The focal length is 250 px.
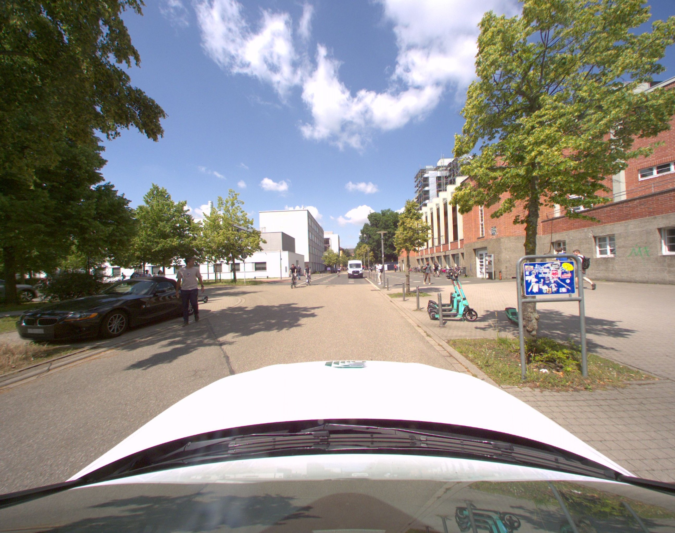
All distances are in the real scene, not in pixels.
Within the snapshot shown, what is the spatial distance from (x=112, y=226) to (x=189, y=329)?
989 cm

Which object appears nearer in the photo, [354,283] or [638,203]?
[638,203]

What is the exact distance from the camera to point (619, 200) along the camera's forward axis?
1280 cm

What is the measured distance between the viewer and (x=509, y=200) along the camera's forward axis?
4.01 metres

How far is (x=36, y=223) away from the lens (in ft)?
36.1

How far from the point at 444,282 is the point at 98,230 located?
19606 millimetres

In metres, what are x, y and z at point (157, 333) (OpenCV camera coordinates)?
(-4.44, 1.62, 6.07)

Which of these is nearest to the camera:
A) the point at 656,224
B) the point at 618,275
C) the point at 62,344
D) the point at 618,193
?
the point at 62,344

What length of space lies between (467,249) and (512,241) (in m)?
5.45

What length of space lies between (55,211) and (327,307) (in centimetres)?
1319

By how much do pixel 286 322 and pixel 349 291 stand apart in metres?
8.35

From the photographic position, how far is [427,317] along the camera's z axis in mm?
7066

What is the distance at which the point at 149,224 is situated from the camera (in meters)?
25.2

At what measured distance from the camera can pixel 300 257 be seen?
5388 cm

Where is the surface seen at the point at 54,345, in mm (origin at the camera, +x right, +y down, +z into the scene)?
(-5628, 1560, 4946)

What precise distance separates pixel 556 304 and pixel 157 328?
1150 centimetres

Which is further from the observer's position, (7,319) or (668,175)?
(668,175)

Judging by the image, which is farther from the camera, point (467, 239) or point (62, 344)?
point (467, 239)

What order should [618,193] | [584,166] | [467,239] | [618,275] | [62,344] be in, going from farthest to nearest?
[467,239], [618,193], [618,275], [62,344], [584,166]

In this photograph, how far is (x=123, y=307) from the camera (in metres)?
6.05

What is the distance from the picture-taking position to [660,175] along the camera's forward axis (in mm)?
13678

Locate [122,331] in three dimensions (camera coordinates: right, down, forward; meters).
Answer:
(-5.08, 1.52, 5.83)

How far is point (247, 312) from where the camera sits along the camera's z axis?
28.4 feet
